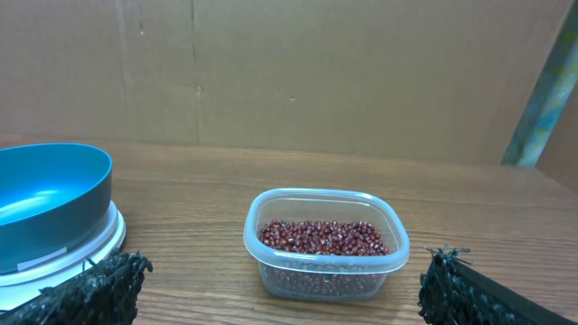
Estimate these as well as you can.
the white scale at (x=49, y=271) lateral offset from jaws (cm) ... left: 22
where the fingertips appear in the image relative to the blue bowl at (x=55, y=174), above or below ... below
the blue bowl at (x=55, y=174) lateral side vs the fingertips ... left
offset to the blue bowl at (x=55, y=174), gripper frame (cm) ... left: 28 / down: 9 / forward: 24
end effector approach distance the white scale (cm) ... 13
